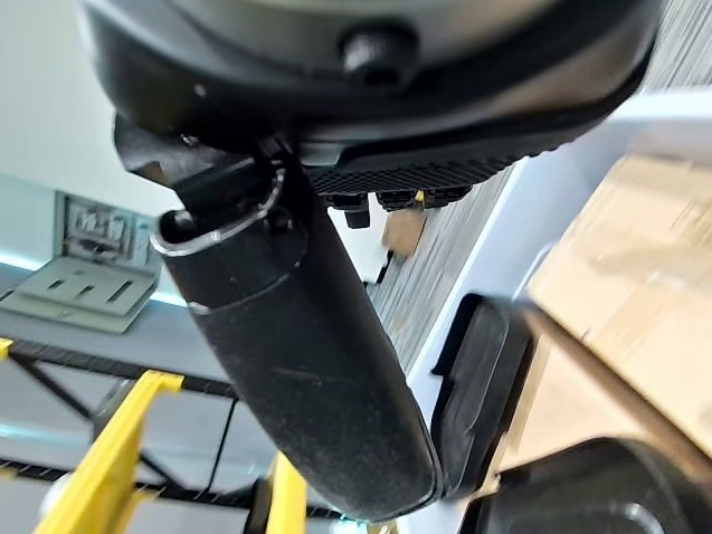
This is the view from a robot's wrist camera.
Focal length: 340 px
What is the depth value of the point at 380,461? -> Close to 0.078 metres.
Any idea how far the point at 604,396 is from the point at 503,406? -> That's roughly 0.118 metres.
How far does the point at 608,173 lie from the point of view of this shot? -> About 0.419 metres.
Can you tell how far the point at 604,396 is from the camera? -> Around 0.329 metres.
Compute the depth of the point at 451,369 in camera coordinates. -> 0.519 metres, roughly.
